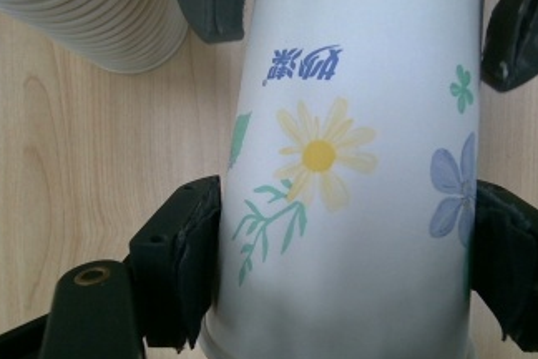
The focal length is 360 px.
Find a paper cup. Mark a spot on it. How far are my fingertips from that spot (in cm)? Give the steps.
Where the fingertips would meet: at (332, 202), depth ≈ 11.2 cm
Paper cup: at (337, 316), depth ≈ 6.4 cm
Ahead = object depth - fingertip depth = 6.4 - 11.2 = -4.8 cm
Right of the fingertips ≈ -0.3 cm
Down from the fingertips ≈ 1.9 cm
Distance = √(ahead² + right² + down²) = √((-4.8)² + (-0.3)² + 1.9²) = 5.2 cm
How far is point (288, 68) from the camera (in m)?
0.071
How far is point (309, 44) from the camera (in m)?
0.069
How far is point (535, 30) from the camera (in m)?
0.068
